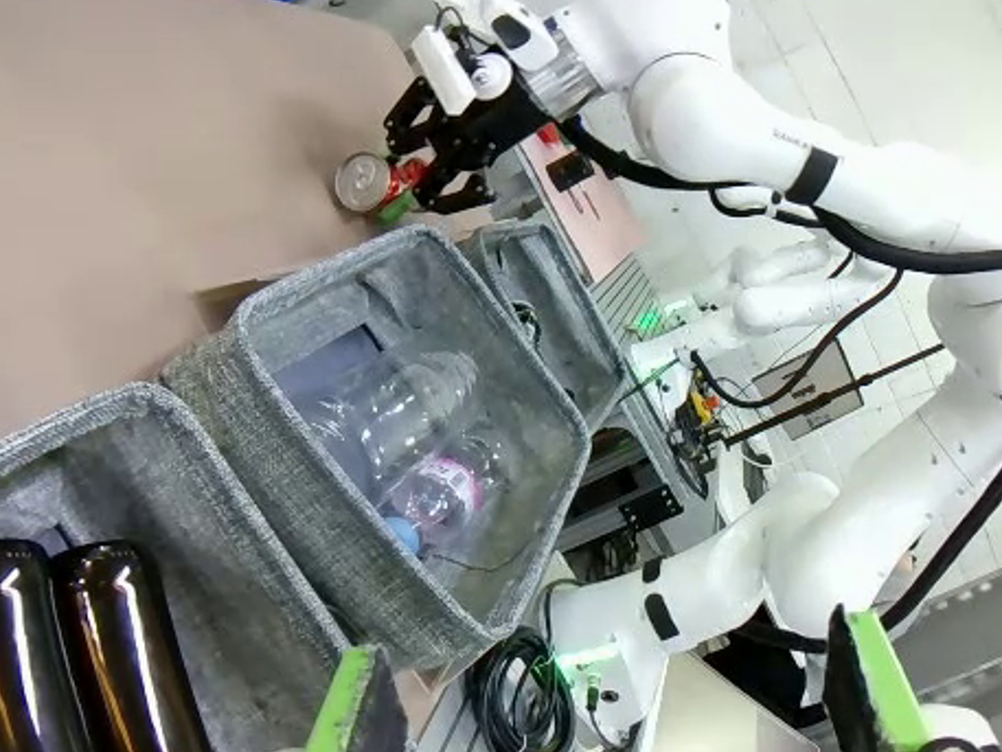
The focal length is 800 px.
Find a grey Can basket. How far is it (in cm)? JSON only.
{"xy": [406, 286], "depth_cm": 62.0}
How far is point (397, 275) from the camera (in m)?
0.612
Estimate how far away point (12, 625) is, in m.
0.226
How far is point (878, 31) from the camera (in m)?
3.193
